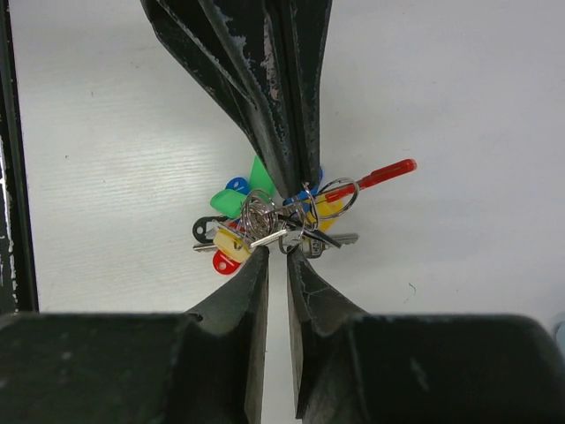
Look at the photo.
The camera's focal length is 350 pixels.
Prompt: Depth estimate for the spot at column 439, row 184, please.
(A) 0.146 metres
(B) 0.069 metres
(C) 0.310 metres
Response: (C)

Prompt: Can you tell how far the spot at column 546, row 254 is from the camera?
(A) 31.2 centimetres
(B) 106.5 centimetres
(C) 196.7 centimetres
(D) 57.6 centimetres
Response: (A)

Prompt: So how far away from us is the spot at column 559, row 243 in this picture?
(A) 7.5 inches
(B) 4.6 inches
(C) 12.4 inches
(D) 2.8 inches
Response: (C)

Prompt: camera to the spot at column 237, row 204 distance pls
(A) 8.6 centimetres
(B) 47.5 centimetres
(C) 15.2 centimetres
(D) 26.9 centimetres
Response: (D)

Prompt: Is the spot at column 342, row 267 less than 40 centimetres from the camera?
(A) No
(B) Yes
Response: (B)

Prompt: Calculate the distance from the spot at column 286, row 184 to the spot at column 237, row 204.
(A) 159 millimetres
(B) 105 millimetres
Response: (A)

